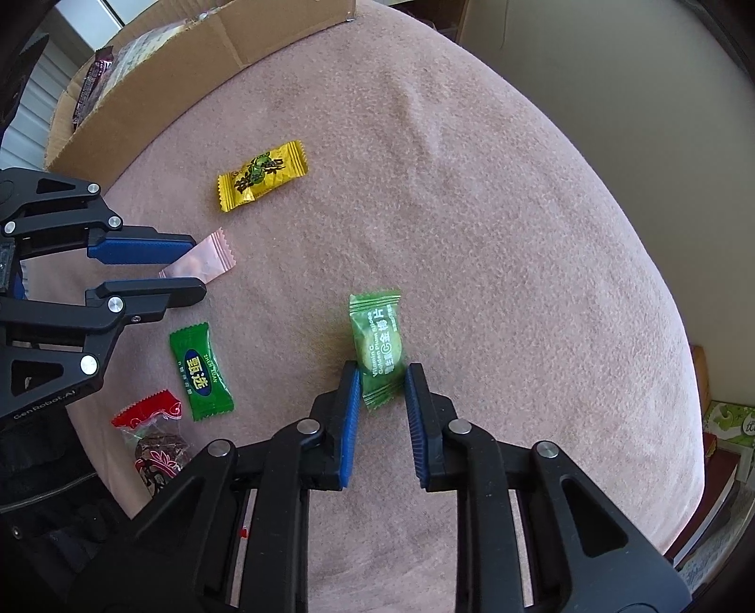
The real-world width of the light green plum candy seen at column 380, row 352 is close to 1.9 centimetres.
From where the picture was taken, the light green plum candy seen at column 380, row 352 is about 11.2 centimetres away.
